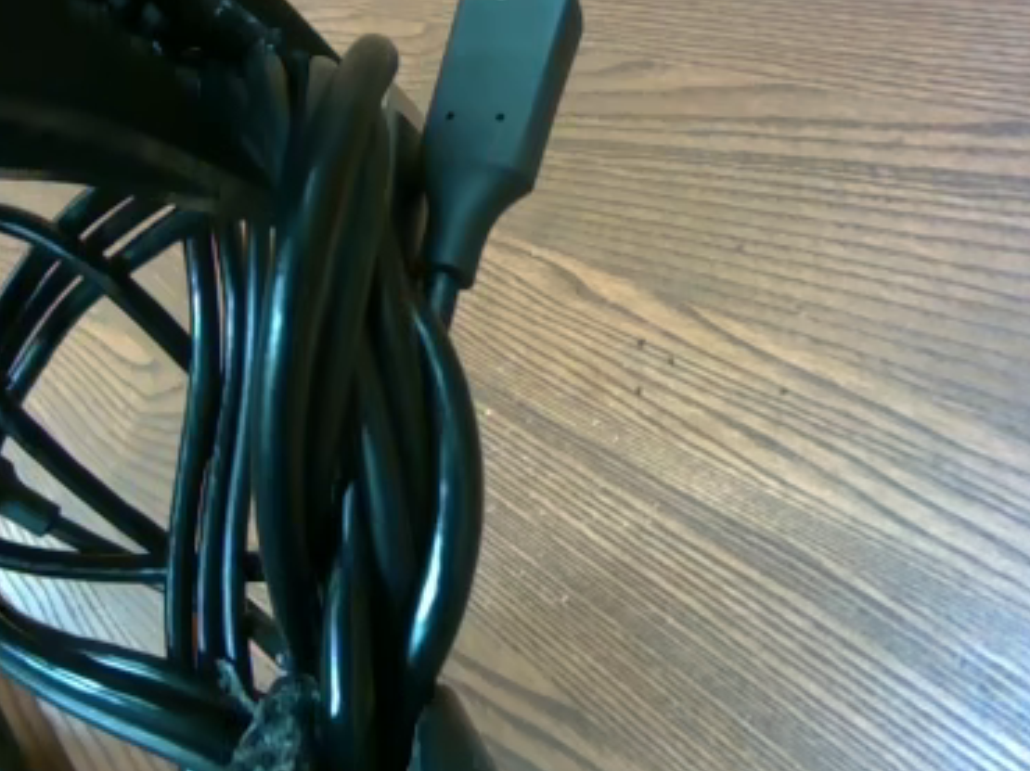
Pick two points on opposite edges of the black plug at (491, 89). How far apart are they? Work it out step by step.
Real size ≈ 1.4 cm
Endpoints: (440, 74), (554, 109)
Apparent size = √((554 - 440)² + (109 - 74)²) = 119 px
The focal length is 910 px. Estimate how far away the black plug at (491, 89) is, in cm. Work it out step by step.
Depth = focal length × real size / apparent size = 910 × 1.4 / 119 = 10.7 cm
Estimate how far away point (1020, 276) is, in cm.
32.0
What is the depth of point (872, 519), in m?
0.309
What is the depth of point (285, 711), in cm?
8.0
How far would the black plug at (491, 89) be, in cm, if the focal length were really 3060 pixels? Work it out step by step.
Depth = focal length × real size / apparent size = 3060 × 1.4 / 119 = 36.0 cm
